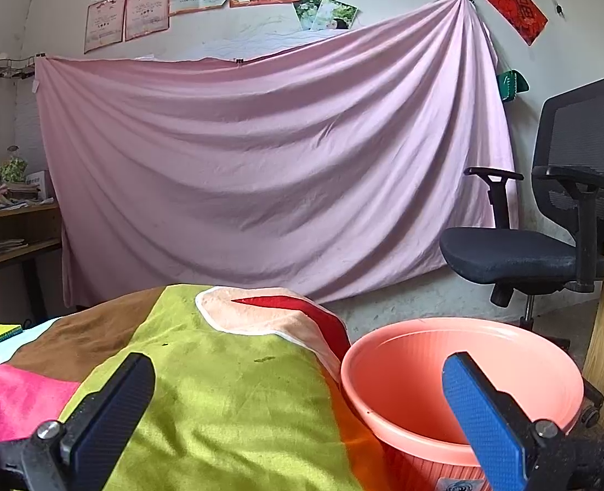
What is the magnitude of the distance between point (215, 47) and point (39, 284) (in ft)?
4.278

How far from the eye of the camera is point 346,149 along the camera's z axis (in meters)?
1.185

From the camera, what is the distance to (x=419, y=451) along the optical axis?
21.2cm

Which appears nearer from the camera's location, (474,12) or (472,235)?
(472,235)

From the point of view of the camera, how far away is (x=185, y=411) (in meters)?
0.217

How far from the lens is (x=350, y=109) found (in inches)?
46.18

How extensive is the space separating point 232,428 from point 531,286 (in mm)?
842

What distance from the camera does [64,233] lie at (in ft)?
3.445

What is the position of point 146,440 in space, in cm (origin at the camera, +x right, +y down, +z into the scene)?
(-10.0, 12.4, 17.2)

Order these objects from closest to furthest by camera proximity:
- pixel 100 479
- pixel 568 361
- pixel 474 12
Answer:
pixel 100 479 < pixel 568 361 < pixel 474 12

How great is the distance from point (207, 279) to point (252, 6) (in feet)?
3.662

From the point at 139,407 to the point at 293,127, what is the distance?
1175 millimetres

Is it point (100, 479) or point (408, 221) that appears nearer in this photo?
point (100, 479)

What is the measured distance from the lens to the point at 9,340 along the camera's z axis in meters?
0.334

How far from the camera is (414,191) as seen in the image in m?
1.199

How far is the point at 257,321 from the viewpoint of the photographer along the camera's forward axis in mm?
398

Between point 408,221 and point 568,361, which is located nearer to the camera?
point 568,361

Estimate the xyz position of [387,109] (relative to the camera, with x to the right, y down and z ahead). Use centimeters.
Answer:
(32.5, -51.4, 117.7)

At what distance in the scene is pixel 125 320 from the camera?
40.3cm

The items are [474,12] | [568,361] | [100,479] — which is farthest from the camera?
[474,12]

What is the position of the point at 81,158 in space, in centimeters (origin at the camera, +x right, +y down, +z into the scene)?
(-83.5, -34.1, 105.5)

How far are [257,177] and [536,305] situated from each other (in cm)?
142.4

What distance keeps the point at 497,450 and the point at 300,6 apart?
1.485 metres
